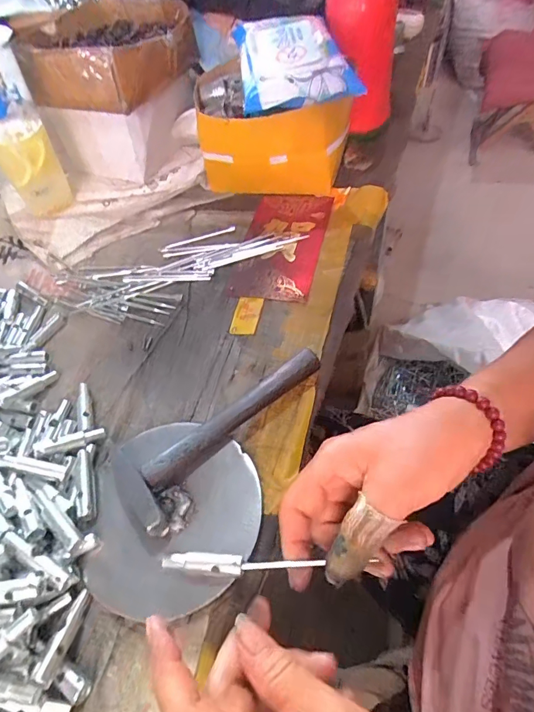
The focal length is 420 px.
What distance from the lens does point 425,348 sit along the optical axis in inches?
36.66

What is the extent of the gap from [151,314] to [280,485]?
8.45 inches

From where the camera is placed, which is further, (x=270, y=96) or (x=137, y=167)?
(x=137, y=167)

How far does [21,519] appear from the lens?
272 millimetres

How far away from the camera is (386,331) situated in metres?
1.037

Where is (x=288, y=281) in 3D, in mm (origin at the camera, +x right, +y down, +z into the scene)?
(21, -73, 412)

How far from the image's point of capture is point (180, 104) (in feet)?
1.794

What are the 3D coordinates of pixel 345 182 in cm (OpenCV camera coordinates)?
(10.1, -22.4, 53.7)

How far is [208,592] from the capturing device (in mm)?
255

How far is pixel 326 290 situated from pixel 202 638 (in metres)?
0.294

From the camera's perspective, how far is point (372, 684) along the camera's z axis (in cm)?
55.9

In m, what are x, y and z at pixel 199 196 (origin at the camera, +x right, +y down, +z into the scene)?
(-0.085, -0.202, 0.528)

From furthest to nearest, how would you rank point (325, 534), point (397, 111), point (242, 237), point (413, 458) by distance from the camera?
point (397, 111)
point (242, 237)
point (325, 534)
point (413, 458)

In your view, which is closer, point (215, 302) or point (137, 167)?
point (215, 302)

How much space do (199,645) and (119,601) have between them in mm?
56

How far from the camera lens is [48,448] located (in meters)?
0.313

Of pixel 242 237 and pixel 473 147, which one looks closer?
pixel 242 237

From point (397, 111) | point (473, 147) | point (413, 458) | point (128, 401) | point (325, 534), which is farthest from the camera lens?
point (473, 147)

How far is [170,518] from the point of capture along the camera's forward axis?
0.919ft

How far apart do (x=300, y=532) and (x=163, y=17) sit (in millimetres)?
593

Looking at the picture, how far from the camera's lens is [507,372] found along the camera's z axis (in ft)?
0.988

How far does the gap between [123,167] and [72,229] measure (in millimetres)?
119

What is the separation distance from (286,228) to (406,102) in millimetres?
405
